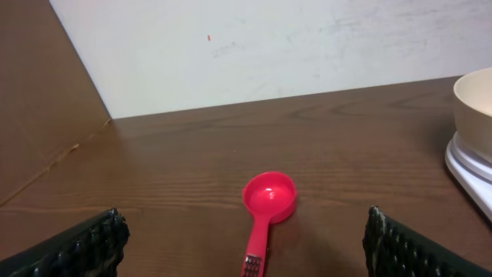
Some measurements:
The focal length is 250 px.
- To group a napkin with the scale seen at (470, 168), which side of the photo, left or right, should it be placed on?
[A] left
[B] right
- B
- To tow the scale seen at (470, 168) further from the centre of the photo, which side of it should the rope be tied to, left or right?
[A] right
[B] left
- A
